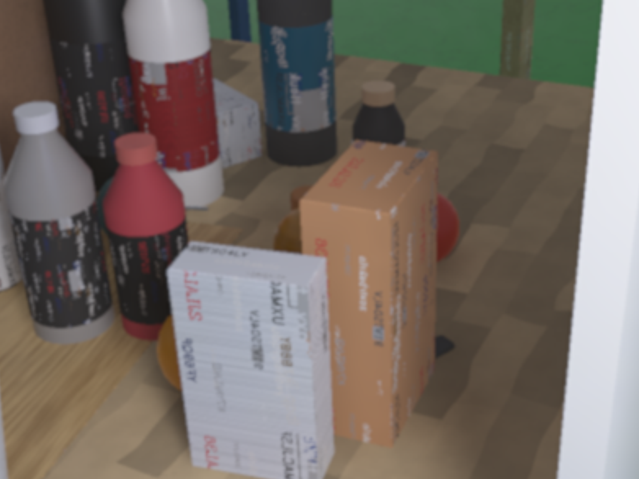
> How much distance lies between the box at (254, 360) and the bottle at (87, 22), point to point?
47.5 centimetres
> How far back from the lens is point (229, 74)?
137.7 centimetres
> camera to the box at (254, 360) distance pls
66.4 centimetres
